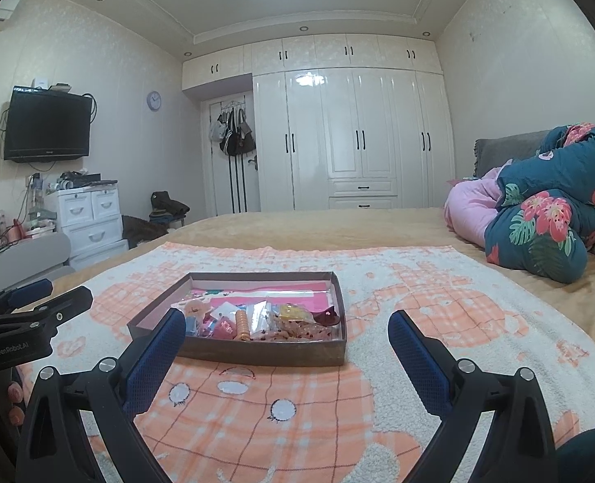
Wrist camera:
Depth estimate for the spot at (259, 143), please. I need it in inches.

108.4 in or so.

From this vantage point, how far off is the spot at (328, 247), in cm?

It's about 80.0 cm away.

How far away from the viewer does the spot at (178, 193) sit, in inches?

The camera is 111.3 in from the spot at (178, 193).

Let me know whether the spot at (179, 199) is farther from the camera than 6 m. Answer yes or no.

No.

